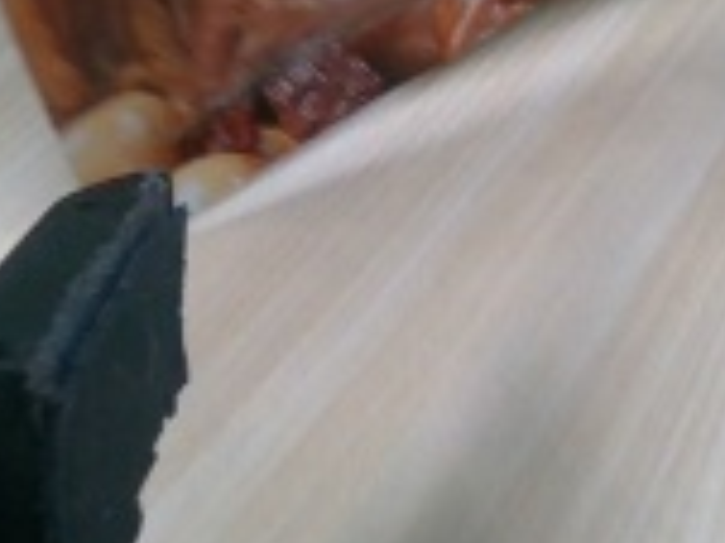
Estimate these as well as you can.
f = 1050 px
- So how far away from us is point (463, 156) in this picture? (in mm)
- Close to 197 millimetres.
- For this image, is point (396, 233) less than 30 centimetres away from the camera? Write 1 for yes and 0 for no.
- 1
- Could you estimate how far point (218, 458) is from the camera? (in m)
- Estimated at 0.164 metres.
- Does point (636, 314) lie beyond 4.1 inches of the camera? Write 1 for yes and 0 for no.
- 1
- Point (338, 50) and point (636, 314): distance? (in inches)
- About 2.7 inches apart.
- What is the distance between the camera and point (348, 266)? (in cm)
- Its depth is about 18.3 centimetres.
